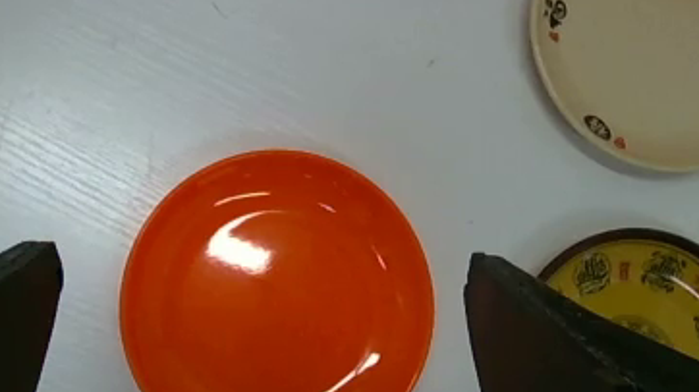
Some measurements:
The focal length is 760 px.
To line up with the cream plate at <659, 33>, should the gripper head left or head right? right
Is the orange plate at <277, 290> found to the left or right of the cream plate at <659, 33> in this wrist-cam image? left
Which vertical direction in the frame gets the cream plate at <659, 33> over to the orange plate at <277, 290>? down
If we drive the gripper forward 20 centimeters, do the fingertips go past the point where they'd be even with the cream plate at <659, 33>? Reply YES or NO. NO
